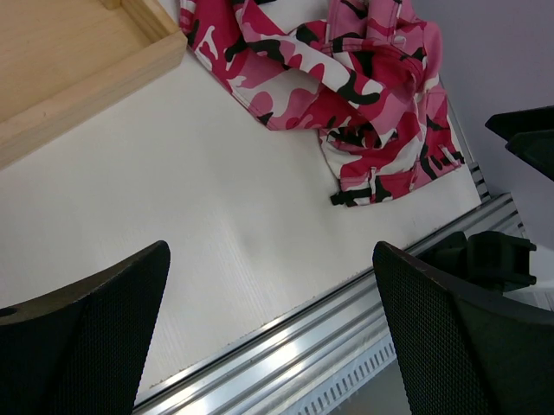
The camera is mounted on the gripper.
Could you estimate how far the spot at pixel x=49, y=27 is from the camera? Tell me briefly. Looks like 372 mm.
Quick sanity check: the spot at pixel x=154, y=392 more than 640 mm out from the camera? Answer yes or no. no
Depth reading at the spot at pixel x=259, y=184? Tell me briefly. 462 mm.
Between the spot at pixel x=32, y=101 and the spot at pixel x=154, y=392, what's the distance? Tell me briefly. Around 334 mm.
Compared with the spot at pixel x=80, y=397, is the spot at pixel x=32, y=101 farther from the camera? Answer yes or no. yes
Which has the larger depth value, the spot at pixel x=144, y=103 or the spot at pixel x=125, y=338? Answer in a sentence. I'd go with the spot at pixel x=144, y=103.
